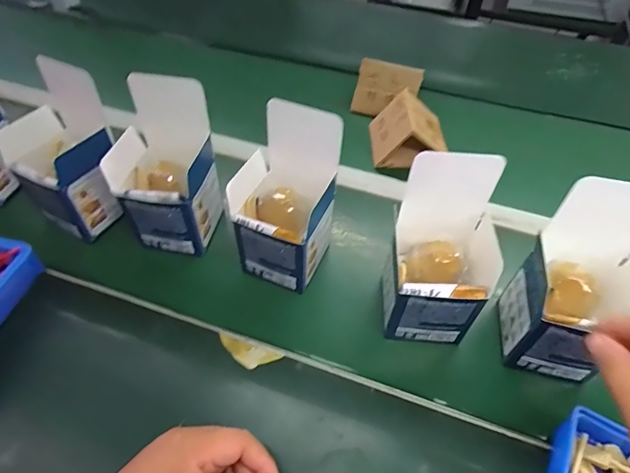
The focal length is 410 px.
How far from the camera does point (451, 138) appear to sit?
0.74 m

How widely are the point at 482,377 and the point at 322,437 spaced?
0.19 metres

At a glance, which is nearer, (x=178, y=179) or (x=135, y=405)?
(x=135, y=405)

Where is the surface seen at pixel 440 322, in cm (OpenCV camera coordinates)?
(12.2, 8.3, 40.2)

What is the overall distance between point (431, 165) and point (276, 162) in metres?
0.18

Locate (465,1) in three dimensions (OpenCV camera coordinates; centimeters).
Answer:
(81.8, -127.7, 218.4)

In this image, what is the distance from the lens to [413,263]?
0.40m

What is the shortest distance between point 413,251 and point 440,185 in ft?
0.24

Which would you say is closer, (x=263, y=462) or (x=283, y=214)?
(x=263, y=462)

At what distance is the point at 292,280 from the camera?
0.46m

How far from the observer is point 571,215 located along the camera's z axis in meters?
0.37

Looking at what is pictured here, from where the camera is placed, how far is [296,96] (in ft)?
3.17

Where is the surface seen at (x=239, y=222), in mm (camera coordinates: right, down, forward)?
(-77, -15, 416)

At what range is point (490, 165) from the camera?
357 millimetres

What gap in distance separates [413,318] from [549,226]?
0.15 metres

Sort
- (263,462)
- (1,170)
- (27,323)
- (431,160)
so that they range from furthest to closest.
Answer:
(1,170)
(27,323)
(431,160)
(263,462)

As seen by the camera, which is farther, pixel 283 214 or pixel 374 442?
pixel 283 214

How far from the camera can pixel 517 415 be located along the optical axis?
429mm

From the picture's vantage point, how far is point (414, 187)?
1.248ft

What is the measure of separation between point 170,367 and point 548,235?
397mm

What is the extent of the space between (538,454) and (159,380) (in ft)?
1.20

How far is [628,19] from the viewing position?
65.51 inches

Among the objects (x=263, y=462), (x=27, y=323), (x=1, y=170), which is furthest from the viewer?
(x=1, y=170)
